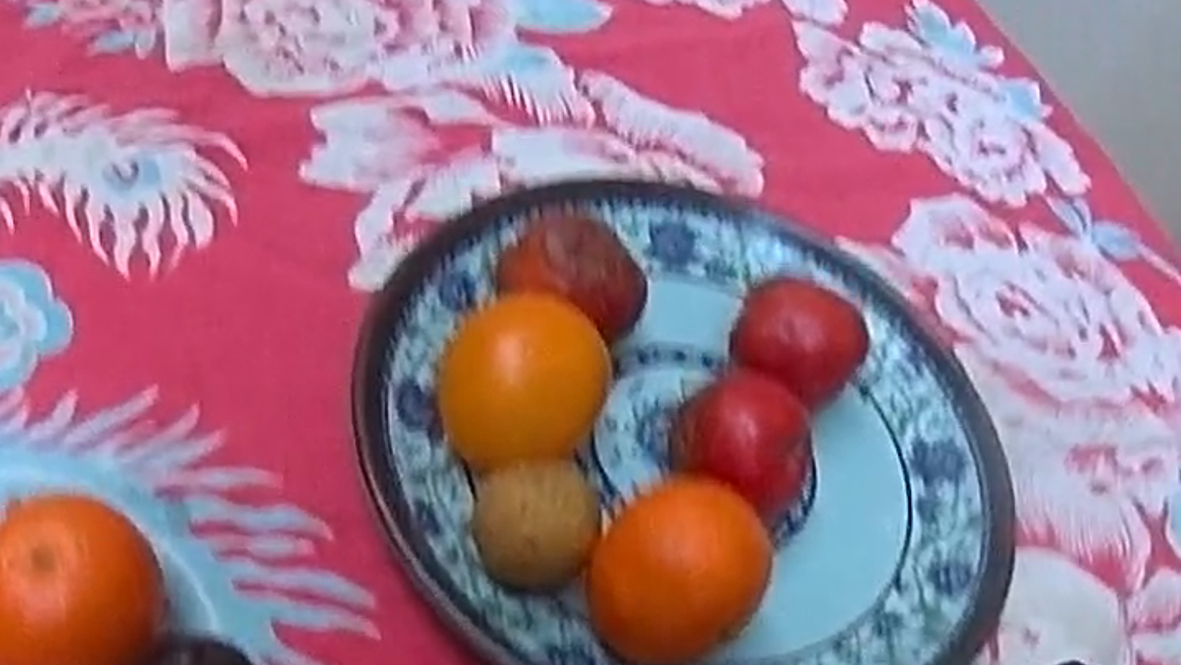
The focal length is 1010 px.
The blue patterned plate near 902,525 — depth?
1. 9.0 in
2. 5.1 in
1
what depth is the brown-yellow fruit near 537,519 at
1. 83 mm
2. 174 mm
2
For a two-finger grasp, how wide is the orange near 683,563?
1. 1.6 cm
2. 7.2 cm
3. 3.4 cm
3
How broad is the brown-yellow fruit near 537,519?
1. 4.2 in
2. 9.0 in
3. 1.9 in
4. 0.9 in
4
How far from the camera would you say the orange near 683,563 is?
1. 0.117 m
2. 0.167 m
2
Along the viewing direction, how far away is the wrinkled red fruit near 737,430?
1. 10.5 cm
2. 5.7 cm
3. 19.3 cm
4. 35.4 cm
3
